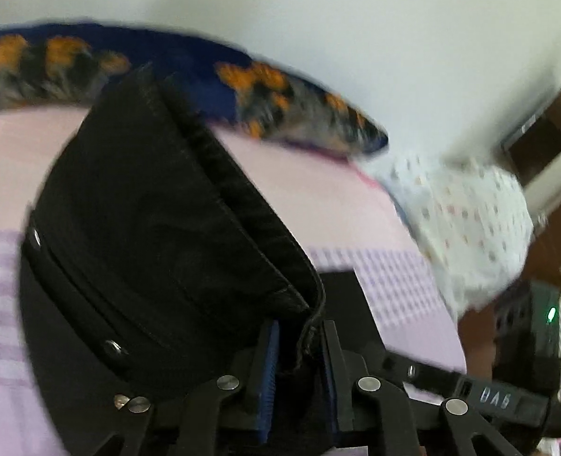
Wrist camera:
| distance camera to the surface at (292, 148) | 0.577 m. |
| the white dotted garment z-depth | 0.877 m. |
